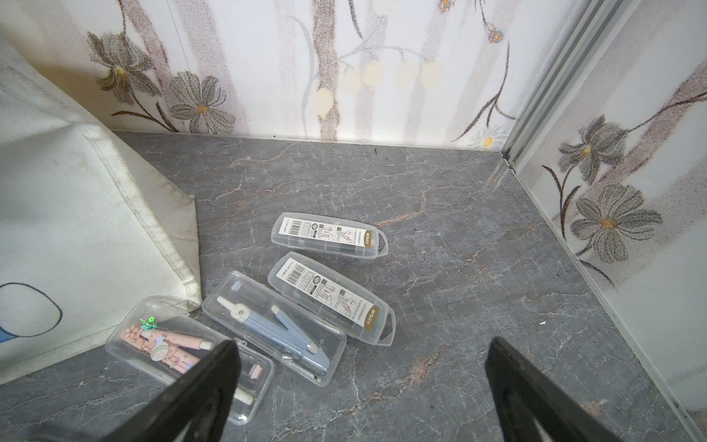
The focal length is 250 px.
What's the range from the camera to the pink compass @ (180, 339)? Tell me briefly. Its depth is about 0.222 meters.
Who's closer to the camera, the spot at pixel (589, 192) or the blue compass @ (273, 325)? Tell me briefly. The blue compass @ (273, 325).
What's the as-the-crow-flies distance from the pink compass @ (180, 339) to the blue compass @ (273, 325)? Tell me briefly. About 0.079 meters.
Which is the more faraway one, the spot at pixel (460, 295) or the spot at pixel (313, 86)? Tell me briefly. It's the spot at pixel (313, 86).
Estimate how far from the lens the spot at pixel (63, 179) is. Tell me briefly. About 0.159 meters from the camera.
